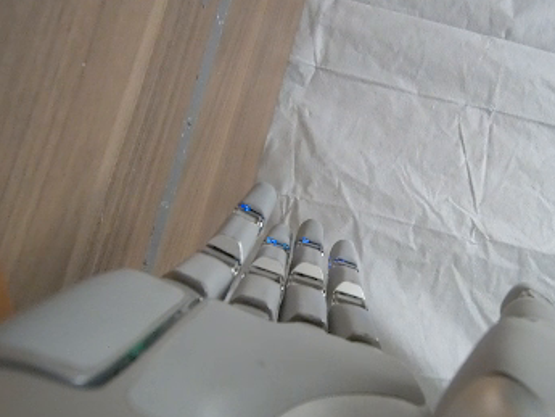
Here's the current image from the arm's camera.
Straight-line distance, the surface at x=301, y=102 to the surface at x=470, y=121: 27 centimeters.
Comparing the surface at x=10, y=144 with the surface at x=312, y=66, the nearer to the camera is the surface at x=10, y=144.
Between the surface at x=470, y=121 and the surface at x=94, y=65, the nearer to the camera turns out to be the surface at x=94, y=65.
